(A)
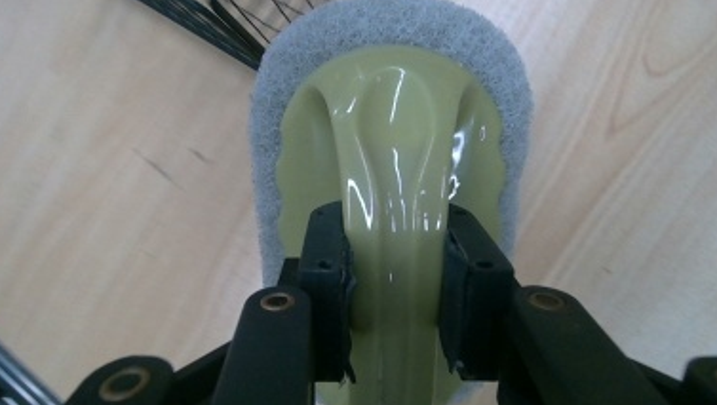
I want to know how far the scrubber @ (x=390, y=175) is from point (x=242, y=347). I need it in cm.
4.4
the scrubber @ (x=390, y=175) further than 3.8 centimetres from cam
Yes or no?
Yes
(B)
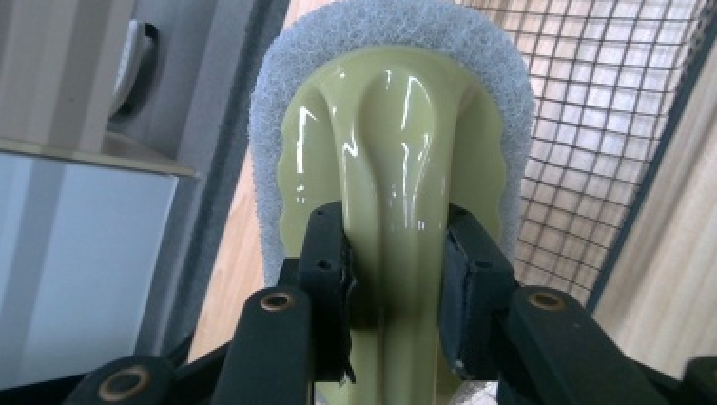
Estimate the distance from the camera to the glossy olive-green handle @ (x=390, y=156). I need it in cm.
8.7
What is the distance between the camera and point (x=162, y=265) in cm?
144.7
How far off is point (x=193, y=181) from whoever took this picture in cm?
142.9
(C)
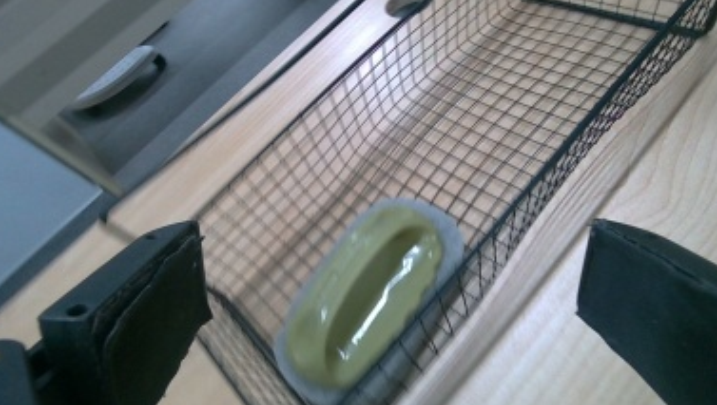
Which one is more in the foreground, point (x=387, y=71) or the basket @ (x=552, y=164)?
basket @ (x=552, y=164)
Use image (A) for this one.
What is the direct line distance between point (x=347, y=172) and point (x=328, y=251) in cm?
1.7
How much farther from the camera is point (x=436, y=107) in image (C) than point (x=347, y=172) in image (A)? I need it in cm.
24.9
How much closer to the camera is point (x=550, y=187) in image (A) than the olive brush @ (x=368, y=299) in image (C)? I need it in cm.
4.0
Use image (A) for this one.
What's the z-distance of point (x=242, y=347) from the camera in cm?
6.1
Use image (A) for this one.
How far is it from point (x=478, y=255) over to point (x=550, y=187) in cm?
12.6
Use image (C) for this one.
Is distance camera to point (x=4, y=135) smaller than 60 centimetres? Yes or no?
No
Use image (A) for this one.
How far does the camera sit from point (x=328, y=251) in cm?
8.1
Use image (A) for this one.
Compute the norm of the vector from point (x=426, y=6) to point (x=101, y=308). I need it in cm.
23.7
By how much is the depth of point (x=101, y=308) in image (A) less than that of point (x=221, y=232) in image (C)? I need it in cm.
10.6
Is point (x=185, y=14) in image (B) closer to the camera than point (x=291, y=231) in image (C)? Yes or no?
No
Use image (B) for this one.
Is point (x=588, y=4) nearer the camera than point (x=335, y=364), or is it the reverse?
point (x=335, y=364)
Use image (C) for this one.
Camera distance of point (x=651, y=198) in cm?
24.7
